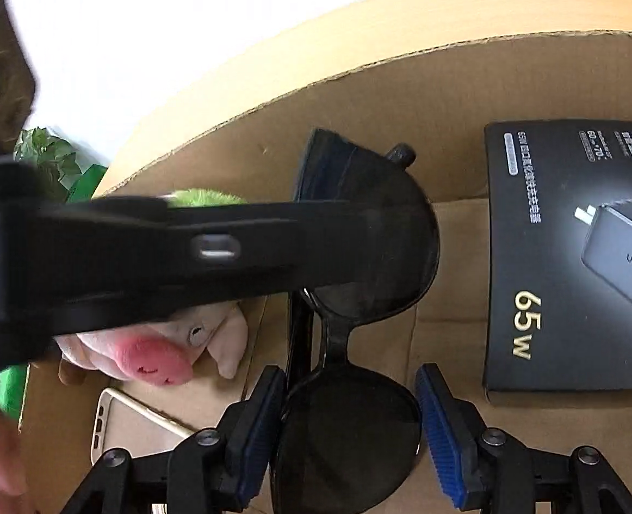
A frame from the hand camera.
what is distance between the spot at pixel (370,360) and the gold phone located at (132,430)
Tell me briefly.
Straight line: 0.194 meters.
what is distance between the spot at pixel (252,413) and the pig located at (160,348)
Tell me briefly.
Straight line: 0.078 meters.
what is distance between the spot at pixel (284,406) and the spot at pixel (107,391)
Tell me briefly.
Straight line: 0.232 meters.
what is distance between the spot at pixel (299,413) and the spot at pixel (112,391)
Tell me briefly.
Straight line: 0.231 meters.
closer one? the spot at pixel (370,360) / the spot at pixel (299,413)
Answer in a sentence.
The spot at pixel (299,413) is in front.
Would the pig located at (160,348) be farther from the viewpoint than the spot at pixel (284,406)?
Yes
